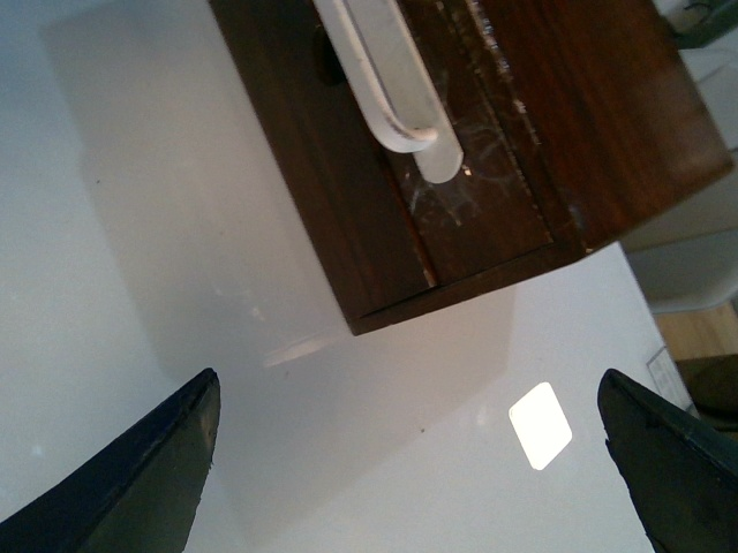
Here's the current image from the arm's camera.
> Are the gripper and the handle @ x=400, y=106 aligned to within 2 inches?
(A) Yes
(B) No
A
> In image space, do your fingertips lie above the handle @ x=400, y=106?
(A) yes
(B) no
B
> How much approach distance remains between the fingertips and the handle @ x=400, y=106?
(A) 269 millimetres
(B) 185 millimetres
B
